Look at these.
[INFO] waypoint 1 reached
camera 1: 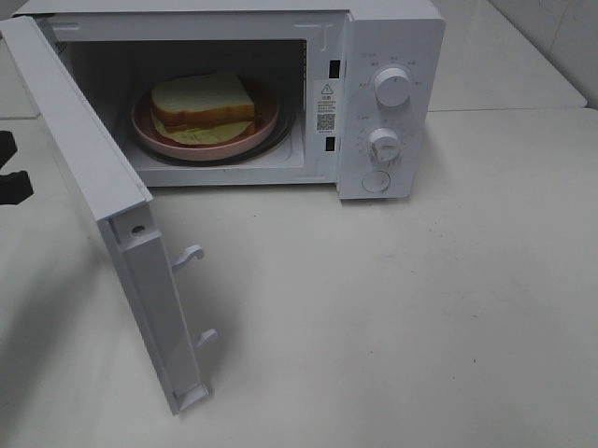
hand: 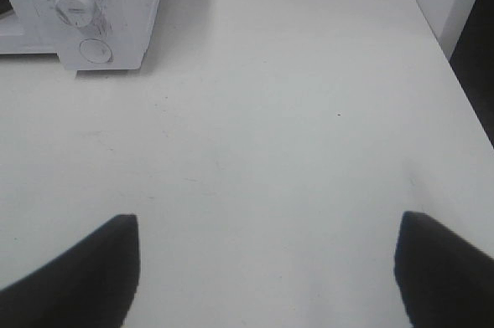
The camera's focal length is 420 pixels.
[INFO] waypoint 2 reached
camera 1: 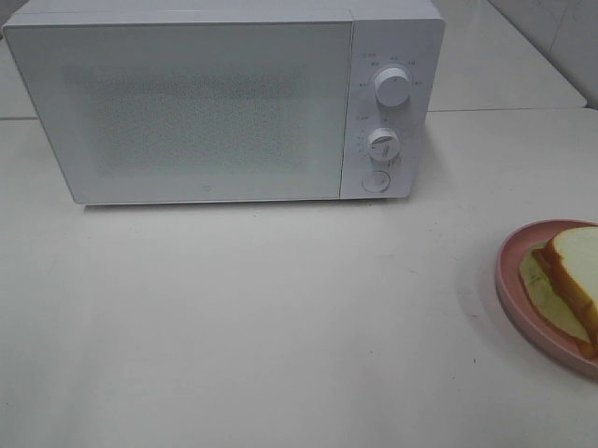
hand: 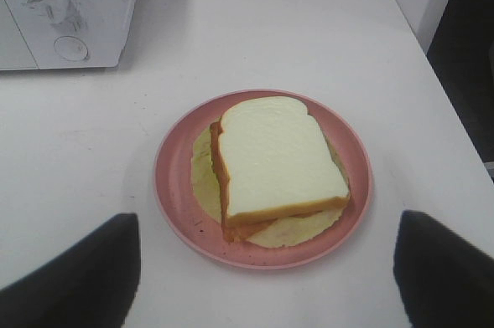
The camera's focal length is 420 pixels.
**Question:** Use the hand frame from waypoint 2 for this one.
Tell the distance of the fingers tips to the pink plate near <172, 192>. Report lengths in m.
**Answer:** 0.292 metres

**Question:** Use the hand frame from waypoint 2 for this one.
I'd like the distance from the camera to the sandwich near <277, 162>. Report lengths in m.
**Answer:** 0.374 metres

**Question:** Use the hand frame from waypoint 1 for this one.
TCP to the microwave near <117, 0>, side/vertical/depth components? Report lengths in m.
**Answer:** 0.152 metres to the left, then 0.046 metres up, then 0.371 metres forward

